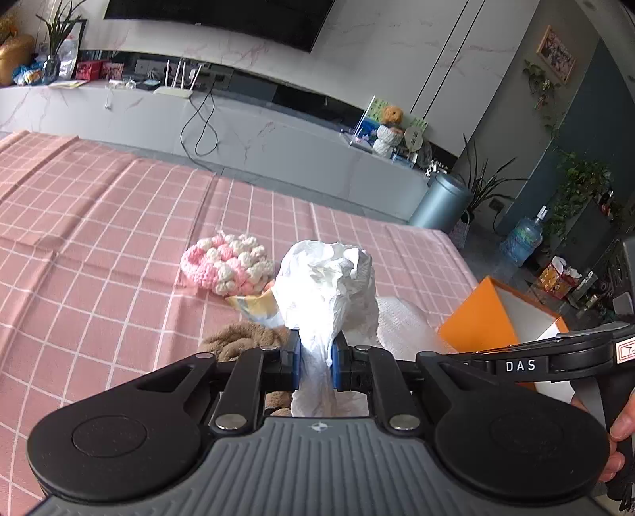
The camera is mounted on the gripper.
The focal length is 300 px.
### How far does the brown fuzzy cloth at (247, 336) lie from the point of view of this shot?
around 231 millimeters

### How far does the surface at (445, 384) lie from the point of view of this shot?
around 69 millimeters

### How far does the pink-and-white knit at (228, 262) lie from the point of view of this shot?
around 305 millimeters

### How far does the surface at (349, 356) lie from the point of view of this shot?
around 101 millimeters

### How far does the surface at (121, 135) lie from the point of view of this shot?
around 1181 millimeters

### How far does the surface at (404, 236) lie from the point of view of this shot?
around 615 millimeters

